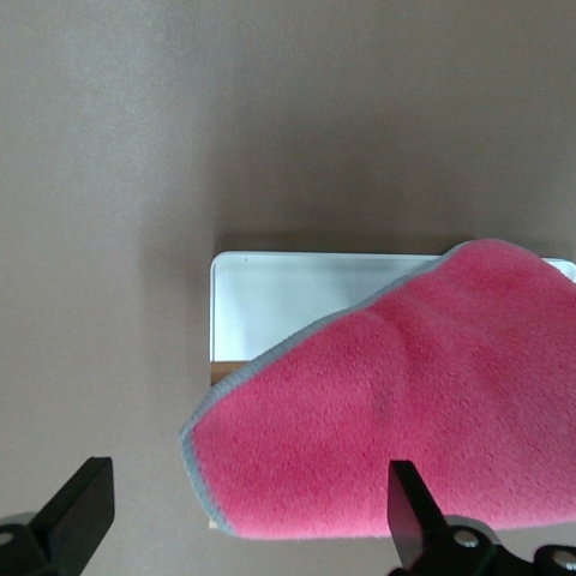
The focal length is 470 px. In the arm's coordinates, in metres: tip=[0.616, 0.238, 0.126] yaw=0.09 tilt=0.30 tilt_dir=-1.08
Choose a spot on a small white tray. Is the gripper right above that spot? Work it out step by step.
Small white tray: at (269, 294)
Going straight down, the gripper lands at: (251, 456)
Error right in the picture ≈ 0.020 m
Error up in the picture ≈ 0.016 m
Picture right, in the arm's axes = (cos(yaw), sin(yaw)) = (cos(0.09), sin(0.09)) = (0.996, 0.090)
Picture up, in the arm's axes = (-sin(yaw), cos(yaw)) = (-0.090, 0.996)
Move = error right × picture right + error up × picture up = 0.020 × (0.996, 0.090) + 0.016 × (-0.090, 0.996) = (0.018, 0.018) m
Goal = tip + move = (0.616, 0.238) + (0.018, 0.018) = (0.634, 0.256) m
Length of the move = √(0.018² + 0.018²) = 0.025 m
Lined up (within 0.02 m)? 0.025 ≥ 0.02, so no
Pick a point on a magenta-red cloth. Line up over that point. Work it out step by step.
Magenta-red cloth: at (485, 372)
Going straight down, the gripper lands at: (251, 456)
Error right in the picture ≈ 0.099 m
Error up in the picture ≈ 0.015 m
Picture right, in the arm's axes = (cos(yaw), sin(yaw)) = (cos(0.09), sin(0.09)) = (0.996, 0.090)
Picture up, in the arm's axes = (-sin(yaw), cos(yaw)) = (-0.090, 0.996)
Move = error right × picture right + error up × picture up = 0.099 × (0.996, 0.090) + 0.015 × (-0.090, 0.996) = (0.097, 0.024) m
Goal = tip + move = (0.616, 0.238) + (0.097, 0.024) = (0.713, 0.262) m
Length of the move = √(0.097² + 0.024²) = 0.100 m
Already lined up (within 0.02 m)? 0.100 ≥ 0.02, so no
